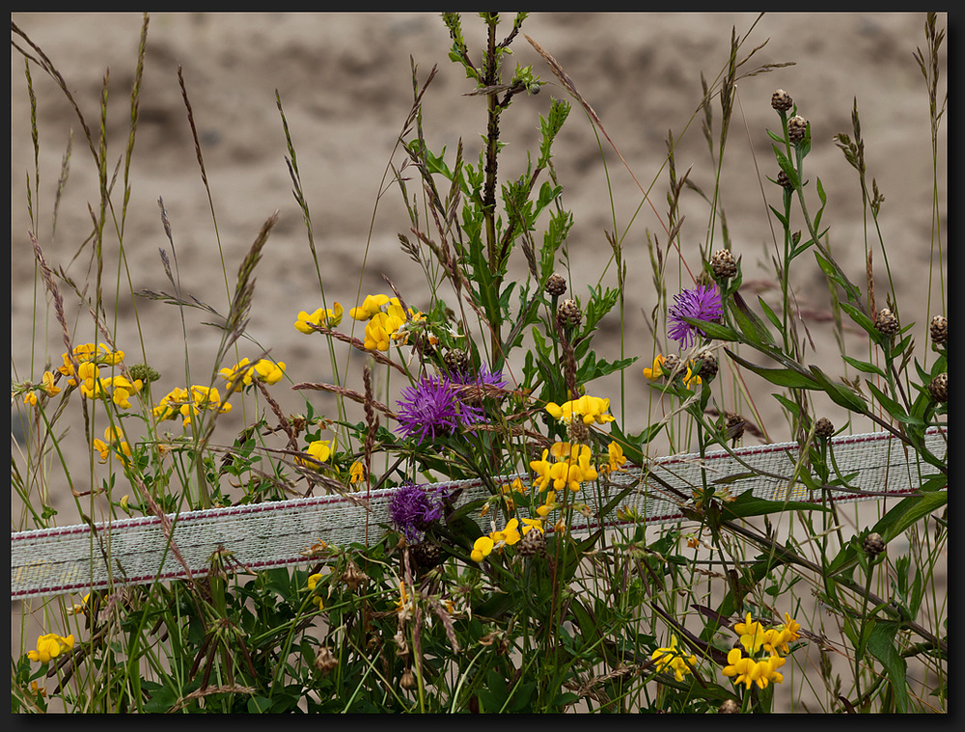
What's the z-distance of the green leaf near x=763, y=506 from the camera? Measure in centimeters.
60.3 cm
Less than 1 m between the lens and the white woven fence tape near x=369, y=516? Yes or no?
yes
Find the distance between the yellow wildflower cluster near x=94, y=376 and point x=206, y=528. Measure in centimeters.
10.6 cm
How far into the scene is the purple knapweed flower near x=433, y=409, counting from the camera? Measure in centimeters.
58.8 cm
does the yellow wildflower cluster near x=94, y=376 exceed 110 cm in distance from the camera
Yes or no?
no
